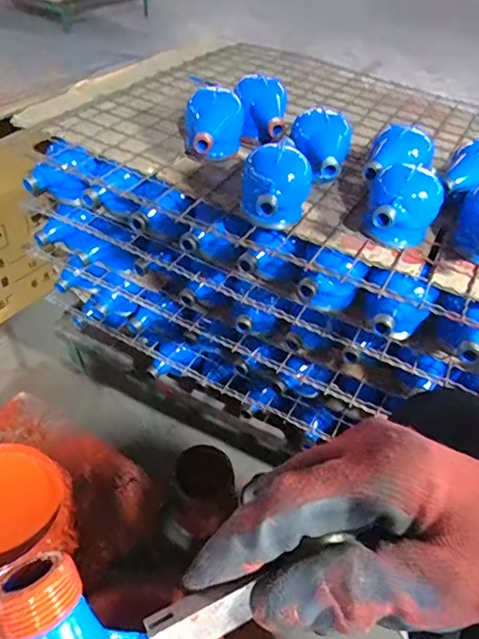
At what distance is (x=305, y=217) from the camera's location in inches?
25.41

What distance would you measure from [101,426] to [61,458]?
0.269m

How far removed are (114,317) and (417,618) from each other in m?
0.771

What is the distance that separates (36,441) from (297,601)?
620mm

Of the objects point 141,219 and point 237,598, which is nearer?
point 237,598

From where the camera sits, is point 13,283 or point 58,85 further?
point 13,283

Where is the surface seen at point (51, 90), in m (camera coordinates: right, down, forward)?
(-0.365, -0.444, 0.953)

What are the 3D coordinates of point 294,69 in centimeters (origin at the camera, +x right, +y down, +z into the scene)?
(11.6, -52.6, 103.9)

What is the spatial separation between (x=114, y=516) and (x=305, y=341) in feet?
1.129

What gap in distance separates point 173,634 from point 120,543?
0.514 m

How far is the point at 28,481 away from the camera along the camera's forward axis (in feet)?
1.744

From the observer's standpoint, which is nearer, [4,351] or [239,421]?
[239,421]

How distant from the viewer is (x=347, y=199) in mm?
704

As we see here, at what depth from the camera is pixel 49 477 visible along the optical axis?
1.760 feet

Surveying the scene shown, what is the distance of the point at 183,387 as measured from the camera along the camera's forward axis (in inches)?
34.49

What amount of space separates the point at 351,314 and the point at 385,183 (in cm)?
17.0

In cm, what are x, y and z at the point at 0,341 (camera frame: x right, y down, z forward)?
(-51.3, 4.7, 106.2)

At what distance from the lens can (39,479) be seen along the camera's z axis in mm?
534

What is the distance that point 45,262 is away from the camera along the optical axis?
1.113 metres

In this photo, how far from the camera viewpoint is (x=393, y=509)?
17.0 centimetres

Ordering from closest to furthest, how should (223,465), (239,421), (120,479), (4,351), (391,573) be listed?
(391,573), (120,479), (223,465), (239,421), (4,351)

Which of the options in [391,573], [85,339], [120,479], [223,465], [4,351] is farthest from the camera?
[4,351]

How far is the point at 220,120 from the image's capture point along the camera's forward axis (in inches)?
27.59
